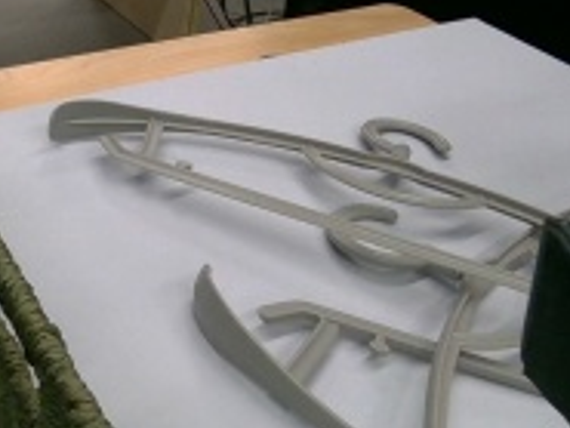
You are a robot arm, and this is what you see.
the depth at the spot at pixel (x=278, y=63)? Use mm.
roughly 583 millimetres
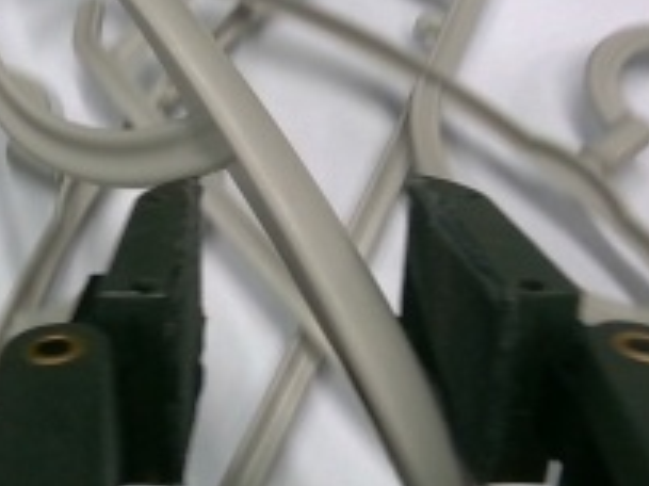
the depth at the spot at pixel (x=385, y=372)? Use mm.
roughly 89 millimetres
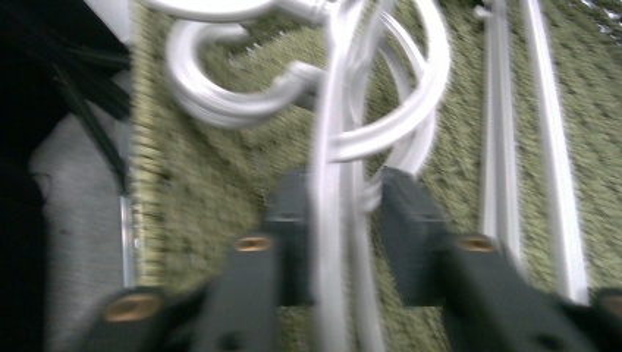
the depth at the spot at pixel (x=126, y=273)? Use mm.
roughly 930 millimetres
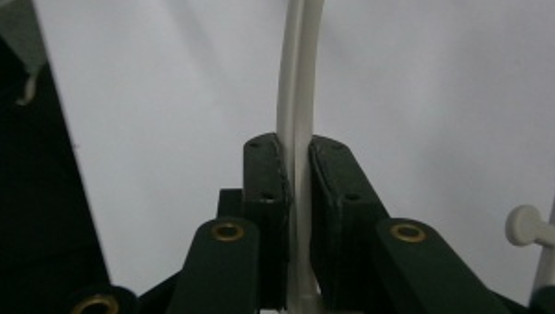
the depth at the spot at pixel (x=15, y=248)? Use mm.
roughly 215 millimetres
